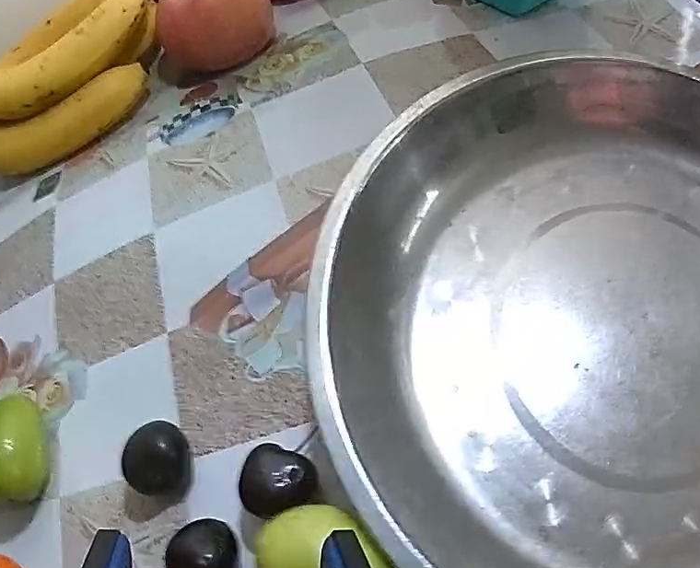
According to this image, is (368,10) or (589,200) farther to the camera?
(368,10)

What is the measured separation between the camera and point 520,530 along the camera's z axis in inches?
6.47

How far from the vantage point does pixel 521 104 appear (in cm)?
23.1

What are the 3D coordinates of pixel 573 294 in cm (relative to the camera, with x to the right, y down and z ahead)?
(8.5, 0.0, 20.3)

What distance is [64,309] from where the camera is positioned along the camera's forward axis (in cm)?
26.9

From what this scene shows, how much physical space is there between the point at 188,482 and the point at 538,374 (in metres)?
0.138

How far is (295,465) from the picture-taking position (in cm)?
18.0

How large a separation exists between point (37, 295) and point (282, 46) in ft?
0.695

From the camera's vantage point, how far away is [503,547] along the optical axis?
0.159 meters

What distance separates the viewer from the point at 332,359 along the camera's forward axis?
7.10 inches

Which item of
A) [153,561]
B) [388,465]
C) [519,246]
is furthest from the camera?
[519,246]

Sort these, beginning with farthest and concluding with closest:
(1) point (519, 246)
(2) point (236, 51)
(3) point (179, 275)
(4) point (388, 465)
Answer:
(2) point (236, 51) > (3) point (179, 275) > (1) point (519, 246) > (4) point (388, 465)

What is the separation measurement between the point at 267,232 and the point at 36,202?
17.9 centimetres

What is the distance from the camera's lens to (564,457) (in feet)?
0.572

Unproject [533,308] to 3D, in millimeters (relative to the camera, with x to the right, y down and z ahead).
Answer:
(69, 7, 204)

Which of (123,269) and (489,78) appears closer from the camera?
(489,78)

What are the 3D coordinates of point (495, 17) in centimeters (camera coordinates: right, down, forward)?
(9.1, -15.7, 29.9)

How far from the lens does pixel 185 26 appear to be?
0.302m

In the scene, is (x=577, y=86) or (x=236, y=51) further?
(x=236, y=51)

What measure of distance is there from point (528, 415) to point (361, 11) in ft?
0.869

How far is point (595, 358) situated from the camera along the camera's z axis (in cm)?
18.9

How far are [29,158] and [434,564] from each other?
34.7 centimetres

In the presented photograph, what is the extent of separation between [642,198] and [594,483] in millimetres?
119
